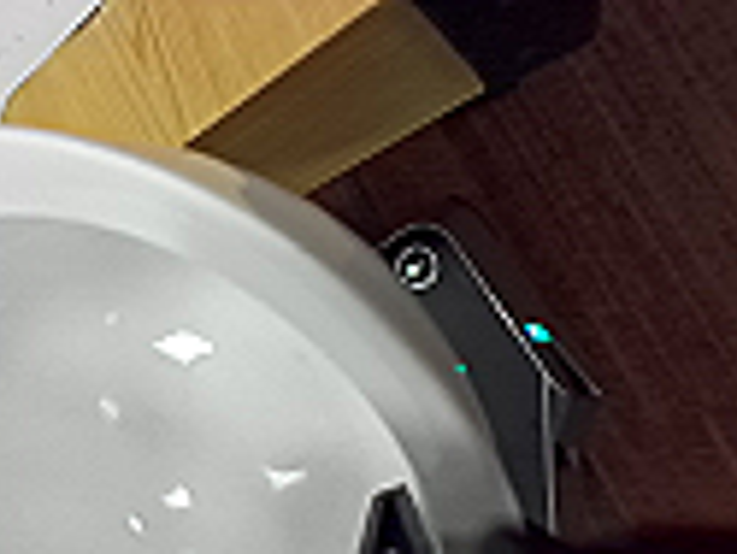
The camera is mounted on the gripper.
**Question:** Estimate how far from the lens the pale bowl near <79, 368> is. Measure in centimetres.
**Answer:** 17.2 cm

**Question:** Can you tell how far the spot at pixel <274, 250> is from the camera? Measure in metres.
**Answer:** 0.121 m

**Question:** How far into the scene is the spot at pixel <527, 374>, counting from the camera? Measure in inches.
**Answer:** 24.7 in

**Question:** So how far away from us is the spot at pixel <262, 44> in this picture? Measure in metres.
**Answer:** 0.175 m

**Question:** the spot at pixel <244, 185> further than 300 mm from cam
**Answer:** No

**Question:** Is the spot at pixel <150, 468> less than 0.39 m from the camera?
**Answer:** Yes

